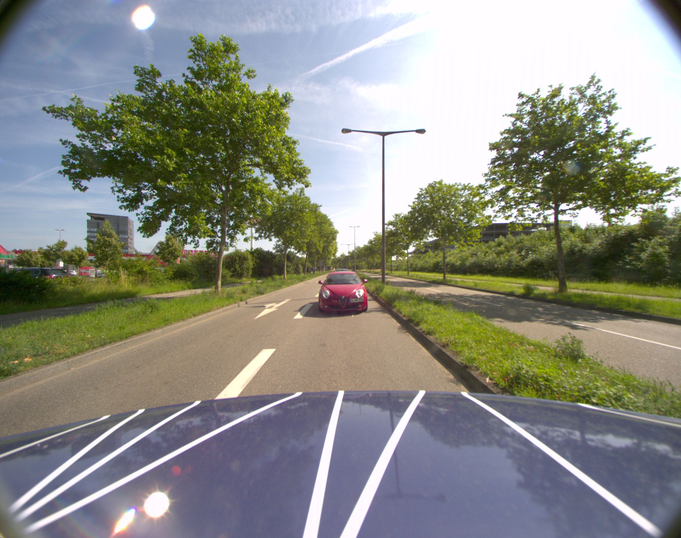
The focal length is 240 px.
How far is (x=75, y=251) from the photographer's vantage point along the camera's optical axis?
130 feet

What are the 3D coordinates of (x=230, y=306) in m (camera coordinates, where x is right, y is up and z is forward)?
(-4.58, -1.44, 9.85)

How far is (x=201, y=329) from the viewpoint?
6.98 m

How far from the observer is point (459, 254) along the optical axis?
49.2 metres

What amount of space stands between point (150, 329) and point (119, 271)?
42.7 ft

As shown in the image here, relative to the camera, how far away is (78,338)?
559cm

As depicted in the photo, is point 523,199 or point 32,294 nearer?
point 32,294

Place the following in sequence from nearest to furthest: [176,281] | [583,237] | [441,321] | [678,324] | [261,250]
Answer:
[441,321] → [678,324] → [176,281] → [583,237] → [261,250]

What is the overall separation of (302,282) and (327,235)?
1662 centimetres

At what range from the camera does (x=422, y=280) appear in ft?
95.9

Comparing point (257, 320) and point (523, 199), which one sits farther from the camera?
point (523, 199)

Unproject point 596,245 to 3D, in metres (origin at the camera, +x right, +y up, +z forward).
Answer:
(23.04, 2.39, 21.60)

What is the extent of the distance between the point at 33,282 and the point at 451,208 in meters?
33.2

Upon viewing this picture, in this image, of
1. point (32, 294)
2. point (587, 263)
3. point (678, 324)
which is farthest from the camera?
point (587, 263)

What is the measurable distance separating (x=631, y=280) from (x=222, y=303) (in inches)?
1128

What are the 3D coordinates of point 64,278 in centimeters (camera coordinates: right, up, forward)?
(-1867, -43, 1610)

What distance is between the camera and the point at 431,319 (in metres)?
6.04

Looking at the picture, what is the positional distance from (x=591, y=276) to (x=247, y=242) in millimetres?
28808

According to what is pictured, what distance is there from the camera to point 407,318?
664cm

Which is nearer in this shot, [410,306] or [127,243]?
[410,306]

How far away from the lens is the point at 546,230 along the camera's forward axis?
35.3 m

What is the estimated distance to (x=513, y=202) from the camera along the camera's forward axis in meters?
15.4

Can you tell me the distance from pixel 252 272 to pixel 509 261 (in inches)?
1374
